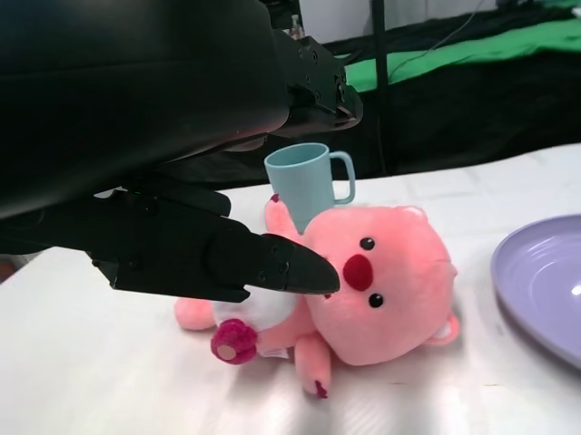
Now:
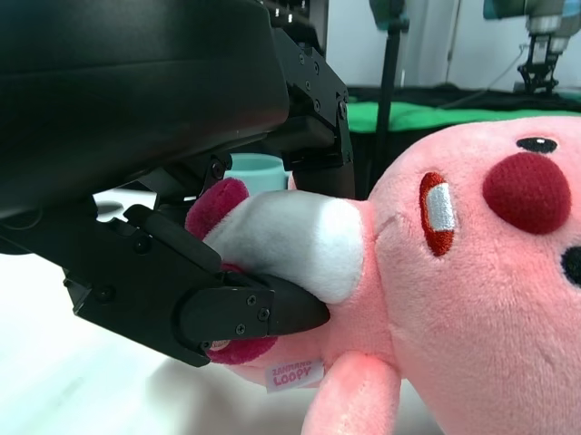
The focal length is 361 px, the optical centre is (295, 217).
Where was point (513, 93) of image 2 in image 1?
[496, 12]
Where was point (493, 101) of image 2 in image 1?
[480, 29]
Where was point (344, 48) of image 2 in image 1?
[318, 3]
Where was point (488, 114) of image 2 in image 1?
[478, 45]
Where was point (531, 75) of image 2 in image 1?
out of view
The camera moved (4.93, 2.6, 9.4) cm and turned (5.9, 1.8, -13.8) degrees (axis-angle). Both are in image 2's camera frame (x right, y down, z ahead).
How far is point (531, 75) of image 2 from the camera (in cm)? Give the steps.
Match in image 1: out of view, so can't triangulate
Depth ≈ 109.0 cm
